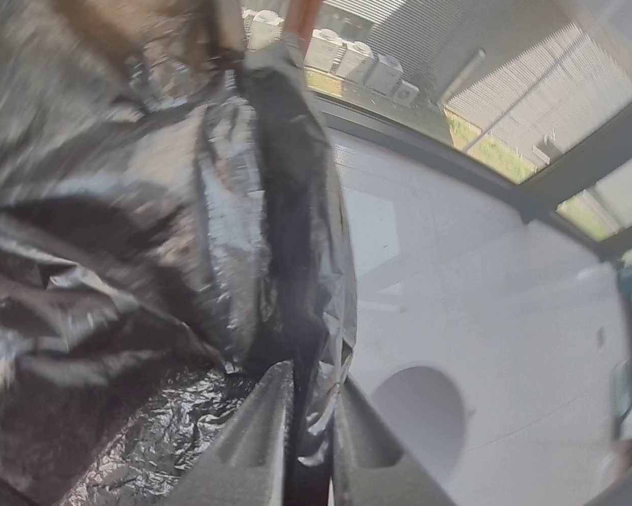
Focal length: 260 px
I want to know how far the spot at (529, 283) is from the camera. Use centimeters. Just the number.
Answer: 91.8
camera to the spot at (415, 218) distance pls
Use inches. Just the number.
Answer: 30.0
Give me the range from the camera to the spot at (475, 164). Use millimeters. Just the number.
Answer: 895
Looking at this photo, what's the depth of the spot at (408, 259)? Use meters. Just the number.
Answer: 0.702
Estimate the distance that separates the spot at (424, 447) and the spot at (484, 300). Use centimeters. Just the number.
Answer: 58.0
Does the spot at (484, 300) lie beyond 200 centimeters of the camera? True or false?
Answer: False
